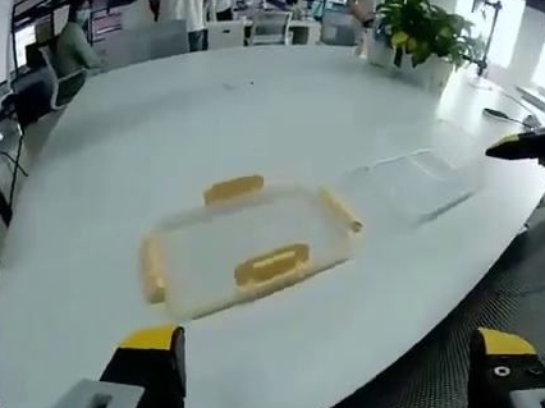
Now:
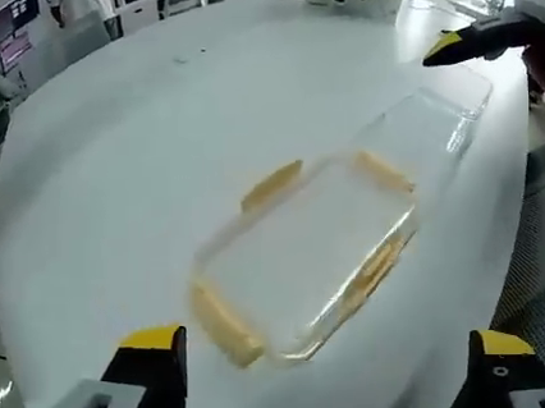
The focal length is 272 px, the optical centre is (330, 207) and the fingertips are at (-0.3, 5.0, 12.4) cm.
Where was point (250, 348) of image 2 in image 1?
[156, 286]
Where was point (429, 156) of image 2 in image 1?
[392, 209]
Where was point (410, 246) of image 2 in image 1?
[331, 270]
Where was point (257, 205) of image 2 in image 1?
[217, 202]
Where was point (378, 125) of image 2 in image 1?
[358, 174]
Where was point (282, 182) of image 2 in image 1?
[242, 189]
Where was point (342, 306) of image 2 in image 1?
[240, 290]
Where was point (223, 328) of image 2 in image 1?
[147, 268]
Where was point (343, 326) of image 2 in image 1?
[236, 307]
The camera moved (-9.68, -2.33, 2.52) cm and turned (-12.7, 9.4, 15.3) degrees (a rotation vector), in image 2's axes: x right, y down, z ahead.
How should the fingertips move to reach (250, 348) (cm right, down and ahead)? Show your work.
Same point in image 1: (156, 286)
Lens distortion: too large to triangulate
Depth ≈ 13.8 cm
Right of the camera ≈ -4.7 cm
Down from the camera ≈ 8.2 cm
Offset = (right, down, depth) − fingertips = (-4.7, 8.2, 13.8) − (-0.3, 5.0, 12.4) = (-4.4, 3.2, 1.4) cm
Is that point where the fingertips would close? no
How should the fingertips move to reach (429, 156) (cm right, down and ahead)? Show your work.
Same point in image 1: (392, 209)
Lens distortion: small
With the camera's turn undone = (392, 209) rotated by (12.7, -9.4, -15.3) degrees = (338, 138)
Shift in x = 338 − 429 = -91 px
Pixels from centre = 338 − 330 = 8 px
Depth = (focal length × move right − pixels from centre × move ahead) ÷ shift = (272 × (-9.68) − 8 × 2.52) ÷ (-91) = (-2632.96 − 20.16) ÷ (-91) = -2653.12 ÷ (-91) = 29.2 cm
Right of the camera ≈ 11.2 cm
Down from the camera ≈ -5.8 cm
Offset = (right, down, depth) − fingertips = (11.2, -5.8, 29.2) − (-0.3, 5.0, 12.4) = (11.5, -10.8, 16.8) cm
Is that point where the fingertips would close? no
